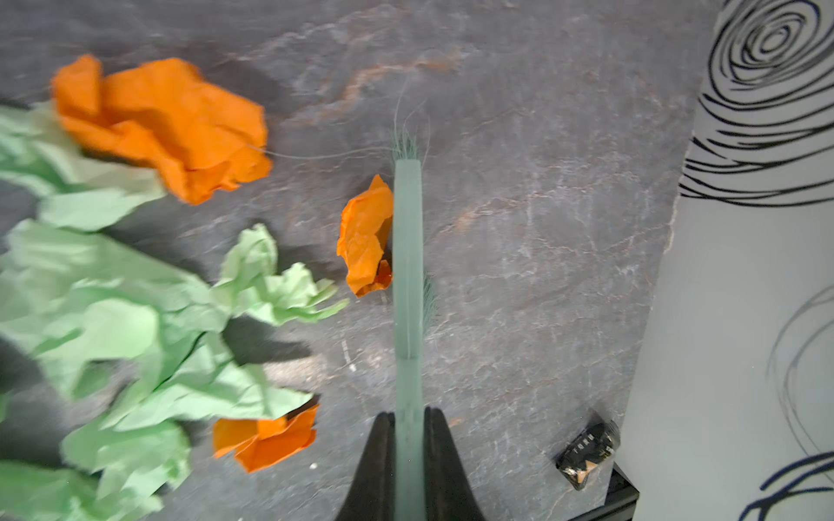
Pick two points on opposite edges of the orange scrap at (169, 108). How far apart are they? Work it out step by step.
Physical size ≈ 5.3 cm
Edges: (139, 164), (193, 65)
Size in the image = √((193 - 139)² + (164 - 65)²) = 113 px
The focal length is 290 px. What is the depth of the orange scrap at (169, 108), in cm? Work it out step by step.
Depth = focal length · physical size / size in the image = 290 · 5.3 / 113 = 13.6 cm
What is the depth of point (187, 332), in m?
0.165
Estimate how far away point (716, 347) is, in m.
0.324
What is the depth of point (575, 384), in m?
0.309
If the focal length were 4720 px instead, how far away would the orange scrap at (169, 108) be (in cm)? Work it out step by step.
Depth = focal length · physical size / size in the image = 4720 · 5.3 / 113 = 221.4 cm
